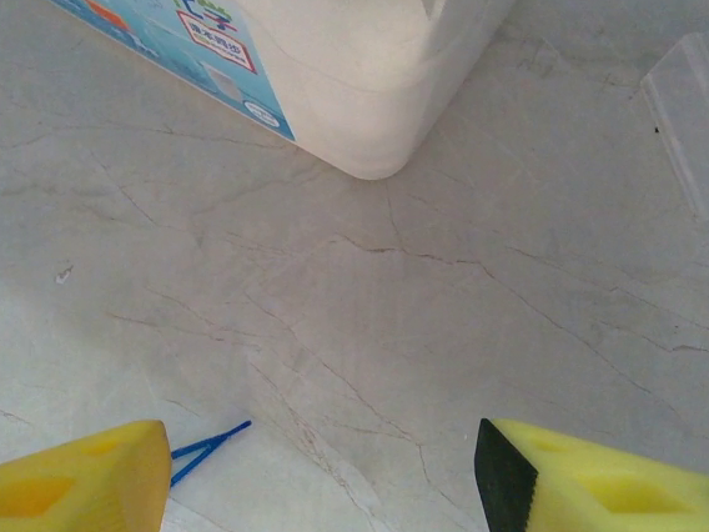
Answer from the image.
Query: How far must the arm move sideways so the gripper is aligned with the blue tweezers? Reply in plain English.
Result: Best guess: 5.0 cm to the left.
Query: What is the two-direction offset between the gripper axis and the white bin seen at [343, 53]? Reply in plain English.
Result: Shift 0.6 cm to the right and 6.5 cm up.
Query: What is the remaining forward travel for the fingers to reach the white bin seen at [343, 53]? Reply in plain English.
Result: About 6.8 cm along the axis.
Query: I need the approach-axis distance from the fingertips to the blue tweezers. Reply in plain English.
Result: 9.2 cm along the approach axis.
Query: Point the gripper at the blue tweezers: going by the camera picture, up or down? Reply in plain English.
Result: Move the hand down.
